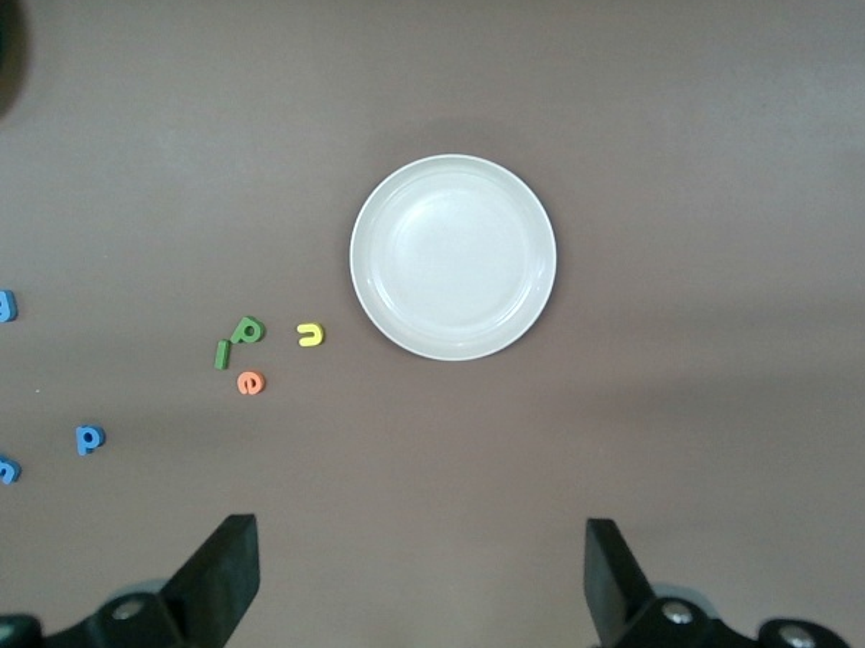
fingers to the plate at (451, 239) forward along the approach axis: 0.403 m
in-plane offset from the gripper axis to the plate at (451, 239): right 0.003 m, then up 0.102 m
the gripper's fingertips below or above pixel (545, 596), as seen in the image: above
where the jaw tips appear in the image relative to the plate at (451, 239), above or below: below
